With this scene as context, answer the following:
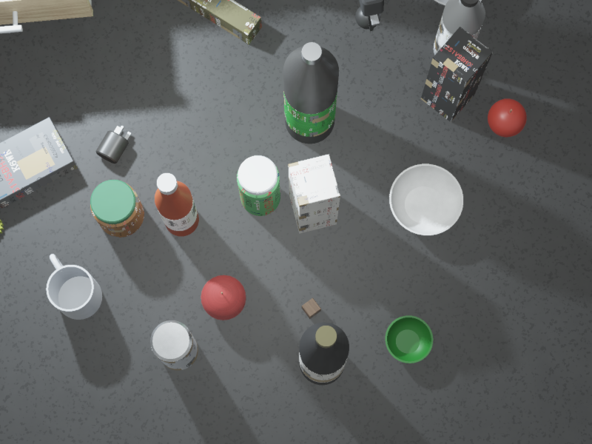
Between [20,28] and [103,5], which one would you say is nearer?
[20,28]

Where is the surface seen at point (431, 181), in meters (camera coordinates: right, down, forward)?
(0.234, -0.070, 1.967)

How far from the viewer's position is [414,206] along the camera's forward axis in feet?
6.443

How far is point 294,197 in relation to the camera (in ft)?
6.077

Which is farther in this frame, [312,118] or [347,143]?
[347,143]

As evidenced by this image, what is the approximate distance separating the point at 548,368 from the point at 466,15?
60.1 centimetres

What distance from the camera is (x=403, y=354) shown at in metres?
1.898

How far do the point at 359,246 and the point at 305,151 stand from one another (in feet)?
0.638

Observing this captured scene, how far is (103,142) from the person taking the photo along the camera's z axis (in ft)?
6.449

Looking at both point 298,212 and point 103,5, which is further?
point 103,5

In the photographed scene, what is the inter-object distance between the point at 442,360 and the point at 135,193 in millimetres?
584

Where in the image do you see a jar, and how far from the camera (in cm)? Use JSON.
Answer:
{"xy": [117, 208], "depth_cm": 186.7}

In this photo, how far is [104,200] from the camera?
1.870 m

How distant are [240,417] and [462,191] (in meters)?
0.533

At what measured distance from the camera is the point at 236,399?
6.193ft

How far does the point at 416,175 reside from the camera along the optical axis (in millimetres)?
1960

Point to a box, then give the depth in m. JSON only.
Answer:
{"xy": [314, 193], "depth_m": 1.782}

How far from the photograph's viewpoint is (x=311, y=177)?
1.788 metres

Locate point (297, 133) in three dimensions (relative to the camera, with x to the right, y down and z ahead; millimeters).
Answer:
(2, -153, 1961)
